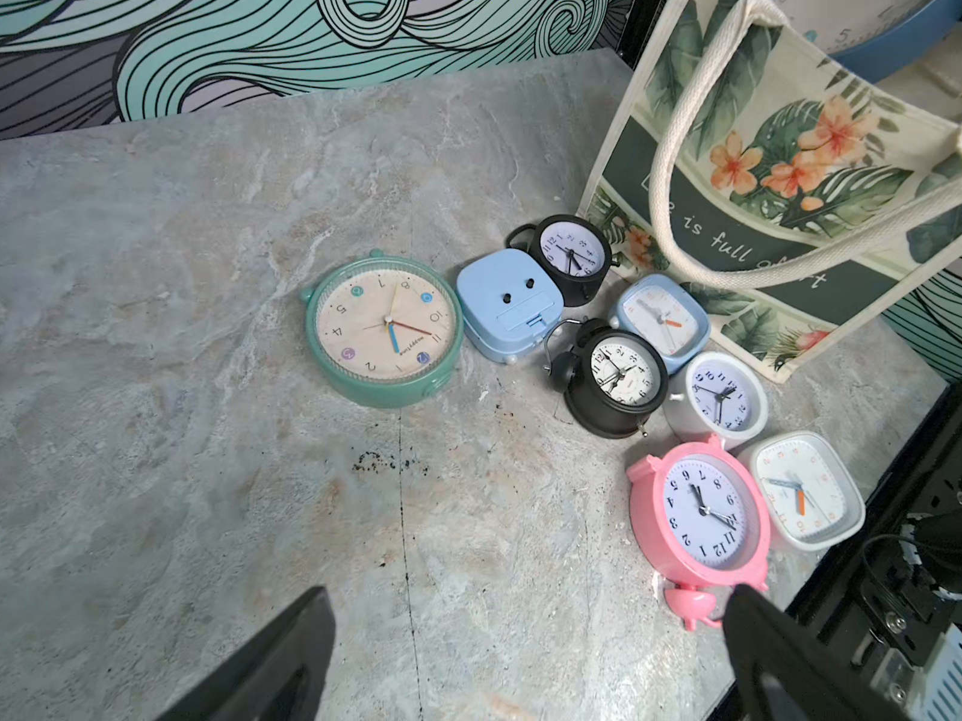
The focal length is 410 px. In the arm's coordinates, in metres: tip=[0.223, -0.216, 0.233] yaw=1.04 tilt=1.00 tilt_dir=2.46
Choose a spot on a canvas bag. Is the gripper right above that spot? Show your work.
Canvas bag: pixel (835, 183)
Where the gripper would land: (458, 605)
Gap right in the picture ≈ 0.234 m
Gap up in the picture ≈ 0.249 m
Picture right, in the arm's axes = (cos(yaw), sin(yaw)) = (cos(1.04), sin(1.04)) = (0.506, 0.862)
Picture up, in the arm's axes = (-sin(yaw), cos(yaw)) = (-0.862, 0.506)
Move = gap right × picture right + gap up × picture up = 0.234 × (0.506, 0.862) + 0.249 × (-0.862, 0.506) = (-0.096, 0.328) m
New position = tip + move = (0.223, -0.216) + (-0.096, 0.328) = (0.127, 0.112) m
Distance to move = √((-0.096)² + 0.328²) = 0.342 m
Lined up (within 0.02 m)? 0.342 ≥ 0.02, so no
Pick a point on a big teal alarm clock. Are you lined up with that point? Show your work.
Big teal alarm clock: pixel (382, 316)
Where the gripper would land: (458, 605)
Gap right in the picture ≈ -0.083 m
Gap up in the picture ≈ 0.201 m
Picture right, in the arm's axes = (cos(yaw), sin(yaw)) = (cos(1.04), sin(1.04)) = (0.506, 0.862)
Picture up, in the arm's axes = (-sin(yaw), cos(yaw)) = (-0.862, 0.506)
Move = gap right × picture right + gap up × picture up = -0.083 × (0.506, 0.862) + 0.201 × (-0.862, 0.506) = (-0.215, 0.030) m
New position = tip + move = (0.223, -0.216) + (-0.215, 0.030) = (0.008, -0.186) m
Distance to move = √((-0.215)² + 0.030²) = 0.217 m
Lined up (within 0.02 m)? 0.217 ≥ 0.02, so no
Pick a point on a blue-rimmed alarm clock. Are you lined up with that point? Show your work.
Blue-rimmed alarm clock: pixel (655, 310)
Where the gripper would land: (458, 605)
Gap right in the picture ≈ 0.178 m
Gap up in the picture ≈ 0.250 m
Picture right, in the arm's axes = (cos(yaw), sin(yaw)) = (cos(1.04), sin(1.04)) = (0.506, 0.862)
Picture up, in the arm's axes = (-sin(yaw), cos(yaw)) = (-0.862, 0.506)
Move = gap right × picture right + gap up × picture up = 0.178 × (0.506, 0.862) + 0.250 × (-0.862, 0.506) = (-0.125, 0.280) m
New position = tip + move = (0.223, -0.216) + (-0.125, 0.280) = (0.098, 0.064) m
Distance to move = √((-0.125)² + 0.280²) = 0.307 m
Lined up (within 0.02 m)? 0.307 ≥ 0.02, so no
